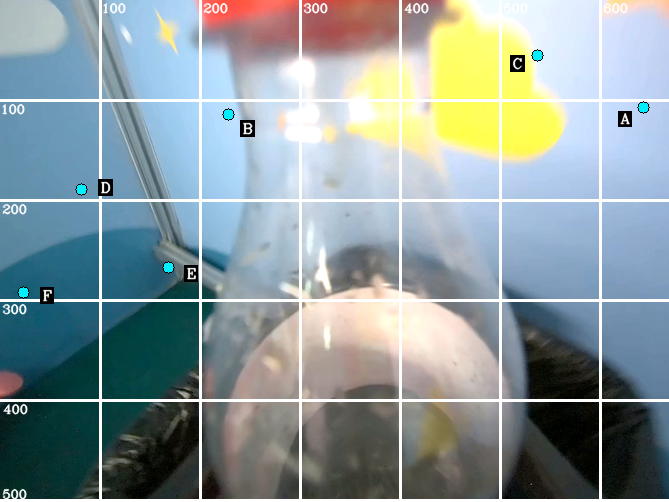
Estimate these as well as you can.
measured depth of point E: 0.801 meters.
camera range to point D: 0.594 meters.
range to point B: 0.470 meters.
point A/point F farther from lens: Point F.
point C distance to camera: 0.234 meters.
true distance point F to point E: 0.251 meters.
